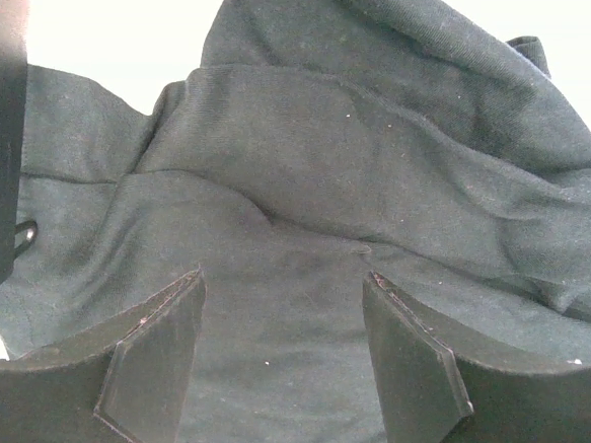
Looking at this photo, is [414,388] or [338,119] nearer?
[414,388]

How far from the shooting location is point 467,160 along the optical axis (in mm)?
140

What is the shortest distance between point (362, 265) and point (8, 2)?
6.76 inches

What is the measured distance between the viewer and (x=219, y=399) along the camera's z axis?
0.23 metres

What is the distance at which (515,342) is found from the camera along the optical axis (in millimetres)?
195

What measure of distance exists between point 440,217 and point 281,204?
0.07 m

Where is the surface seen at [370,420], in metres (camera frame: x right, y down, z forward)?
(0.045, 0.118, 0.234)

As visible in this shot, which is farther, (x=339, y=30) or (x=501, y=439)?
(x=339, y=30)

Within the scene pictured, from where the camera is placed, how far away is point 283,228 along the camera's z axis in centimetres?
18.8

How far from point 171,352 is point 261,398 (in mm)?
145

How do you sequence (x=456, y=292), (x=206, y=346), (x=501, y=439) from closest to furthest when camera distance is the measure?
(x=501, y=439), (x=456, y=292), (x=206, y=346)

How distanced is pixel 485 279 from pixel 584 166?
0.07 meters

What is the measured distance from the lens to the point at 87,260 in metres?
0.20

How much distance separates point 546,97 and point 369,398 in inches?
6.98

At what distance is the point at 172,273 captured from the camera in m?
0.20

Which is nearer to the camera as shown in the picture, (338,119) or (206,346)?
(338,119)

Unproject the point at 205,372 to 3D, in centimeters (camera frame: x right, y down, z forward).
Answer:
(-5.2, 8.8, 22.8)

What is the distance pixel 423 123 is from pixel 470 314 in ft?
0.34

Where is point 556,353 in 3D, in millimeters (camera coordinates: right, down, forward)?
(125, 63, 191)

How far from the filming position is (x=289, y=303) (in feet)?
0.69

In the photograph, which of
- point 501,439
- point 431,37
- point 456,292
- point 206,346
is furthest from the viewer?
point 206,346

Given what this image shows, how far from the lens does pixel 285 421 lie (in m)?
0.24

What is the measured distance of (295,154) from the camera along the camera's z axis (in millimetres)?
177
